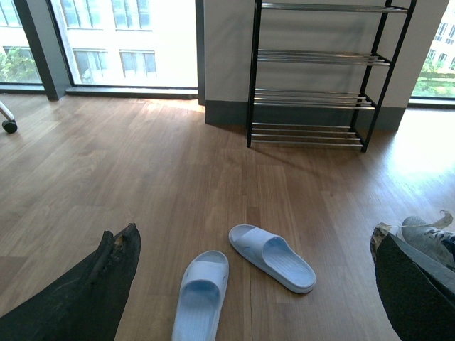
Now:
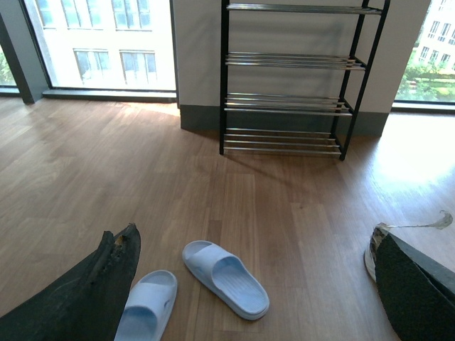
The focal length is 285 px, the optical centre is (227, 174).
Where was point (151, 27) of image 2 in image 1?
[150, 27]
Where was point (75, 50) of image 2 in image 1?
[74, 50]
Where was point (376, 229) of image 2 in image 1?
on the gripper
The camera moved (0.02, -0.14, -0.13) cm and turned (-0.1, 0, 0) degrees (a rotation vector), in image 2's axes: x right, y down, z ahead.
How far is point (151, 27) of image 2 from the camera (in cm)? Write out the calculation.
In image 1: (150, 27)
Lens distortion: small
Without the rotation = (150, 27) rotated by (0.1, 0, 0) degrees = (150, 26)
Shift in x = 150 − 151 = -1 px, too small to triangulate
Depth ≈ 162.5 cm
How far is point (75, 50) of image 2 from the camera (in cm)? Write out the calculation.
In image 1: (74, 50)
Lens distortion: small
Without the rotation = (74, 50) rotated by (0.1, 0, 0) degrees = (74, 49)
Shift in x = 74 − 75 = -1 px, too small to triangulate
Depth ≈ 168.9 cm
